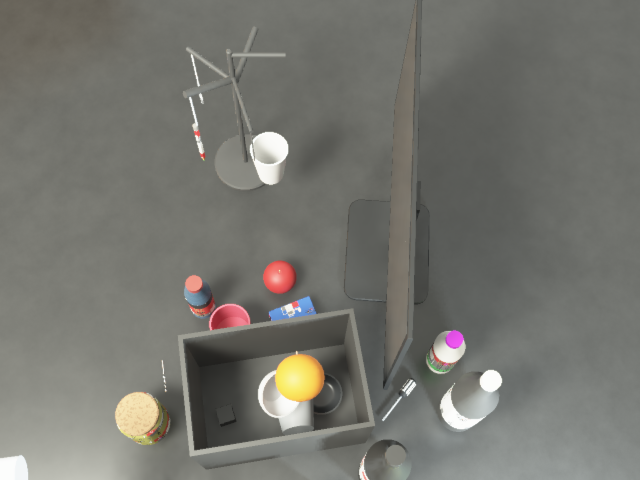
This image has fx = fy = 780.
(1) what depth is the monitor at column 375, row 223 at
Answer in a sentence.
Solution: The depth is 163 cm.
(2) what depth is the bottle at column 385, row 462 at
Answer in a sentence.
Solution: The depth is 120 cm.
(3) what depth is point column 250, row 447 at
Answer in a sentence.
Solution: The depth is 126 cm.
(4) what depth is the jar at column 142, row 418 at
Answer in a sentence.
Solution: The depth is 136 cm.
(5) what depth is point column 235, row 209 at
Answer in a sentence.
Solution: The depth is 164 cm.
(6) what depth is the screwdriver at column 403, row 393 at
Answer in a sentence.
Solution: The depth is 149 cm.
